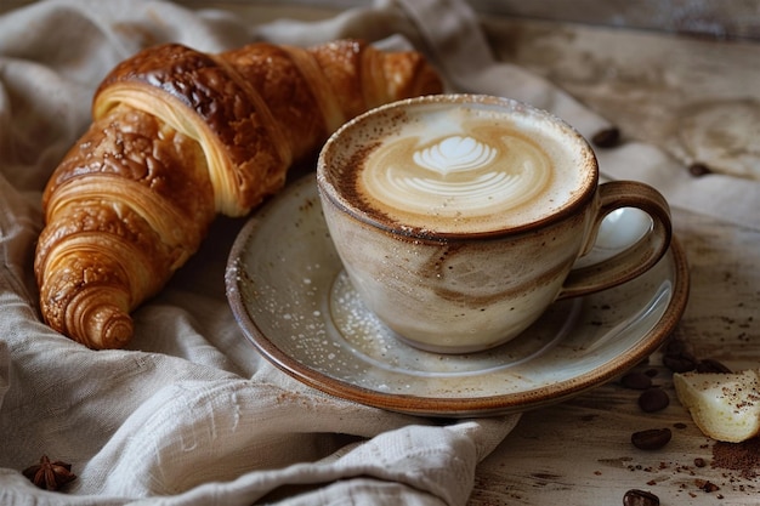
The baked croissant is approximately 71mm in width.
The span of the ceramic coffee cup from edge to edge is 87mm.
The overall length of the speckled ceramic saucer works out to 151mm.
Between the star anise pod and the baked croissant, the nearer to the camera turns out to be the star anise pod.
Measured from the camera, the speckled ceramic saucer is 509mm away.
